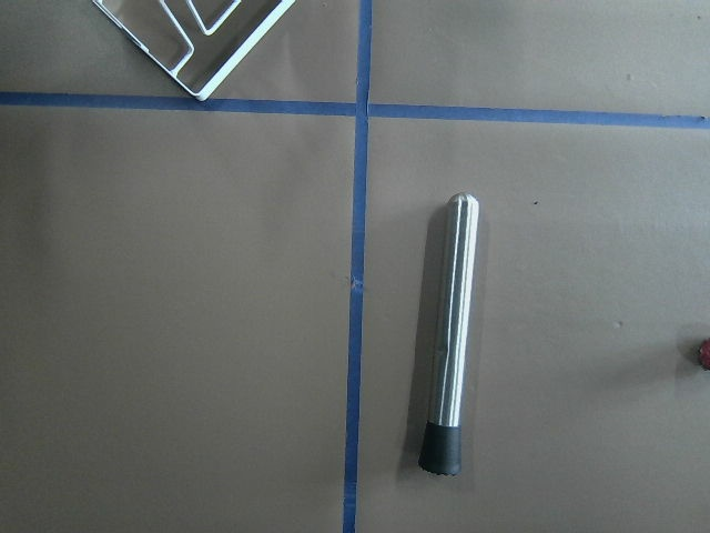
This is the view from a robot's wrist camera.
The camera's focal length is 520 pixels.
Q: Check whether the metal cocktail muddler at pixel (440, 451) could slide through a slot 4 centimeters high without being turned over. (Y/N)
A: Y
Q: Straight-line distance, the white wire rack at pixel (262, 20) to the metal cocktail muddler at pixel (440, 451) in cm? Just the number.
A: 35
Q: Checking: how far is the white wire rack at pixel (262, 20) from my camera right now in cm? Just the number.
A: 39
